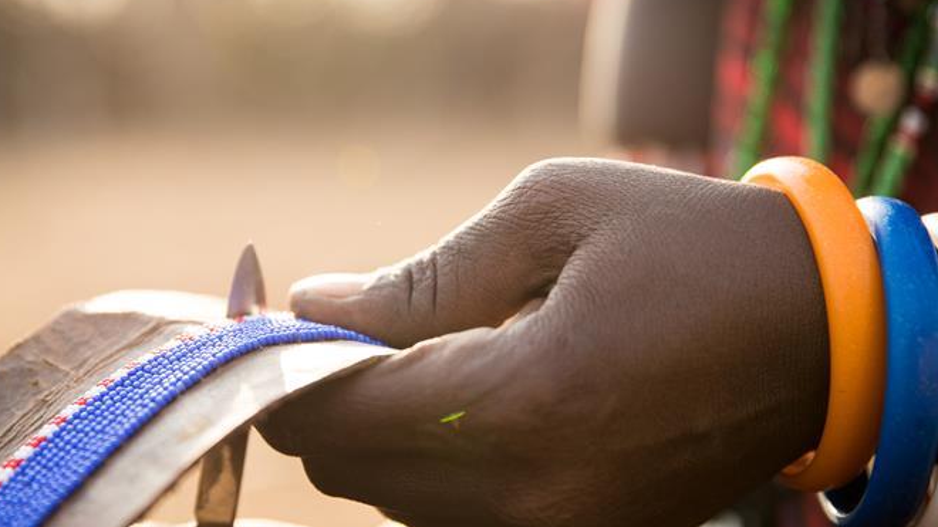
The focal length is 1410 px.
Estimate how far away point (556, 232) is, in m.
0.351
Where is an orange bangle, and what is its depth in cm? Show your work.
Position in the image: (842, 317)
Edges: (819, 164), (853, 476)
Apparent size = sqrt((853 - 819)^2 + (476 - 164)^2) = 314 px
Real size: about 7.8 cm
Distance from the camera = focal length * real size / apparent size = 1410 * 7.8 / 314 = 35.0 cm
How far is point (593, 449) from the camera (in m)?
0.335
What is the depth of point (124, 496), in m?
0.308
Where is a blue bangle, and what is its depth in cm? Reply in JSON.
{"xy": [904, 378], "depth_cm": 34.1}
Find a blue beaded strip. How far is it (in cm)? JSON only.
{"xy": [112, 431], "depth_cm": 32.4}
